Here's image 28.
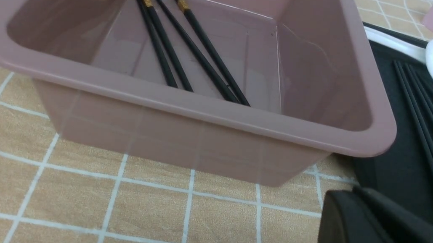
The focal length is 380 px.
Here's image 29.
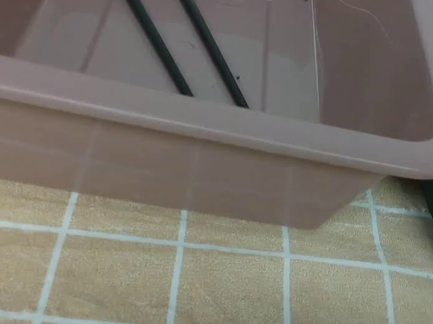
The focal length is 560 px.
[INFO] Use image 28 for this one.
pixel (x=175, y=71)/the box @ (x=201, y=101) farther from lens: pixel (x=175, y=71)
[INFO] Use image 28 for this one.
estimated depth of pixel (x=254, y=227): 10 inches
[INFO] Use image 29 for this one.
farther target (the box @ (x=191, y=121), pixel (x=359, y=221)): pixel (x=359, y=221)
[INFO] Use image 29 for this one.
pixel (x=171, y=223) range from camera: 10 inches
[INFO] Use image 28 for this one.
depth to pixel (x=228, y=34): 16 inches
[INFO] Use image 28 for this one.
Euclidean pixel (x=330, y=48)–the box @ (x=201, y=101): 6 inches
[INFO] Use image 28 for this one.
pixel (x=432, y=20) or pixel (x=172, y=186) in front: pixel (x=172, y=186)
